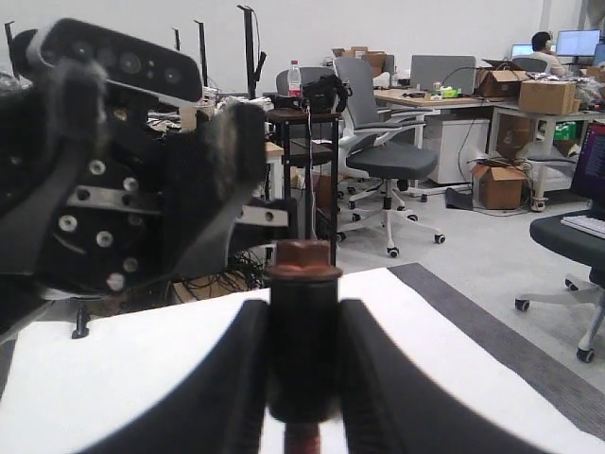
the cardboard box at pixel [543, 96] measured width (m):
0.21
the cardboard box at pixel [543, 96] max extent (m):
0.34
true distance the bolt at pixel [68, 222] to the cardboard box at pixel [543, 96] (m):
3.44
